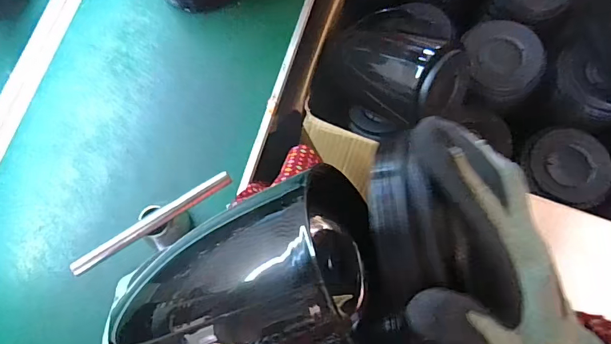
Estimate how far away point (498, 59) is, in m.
0.615
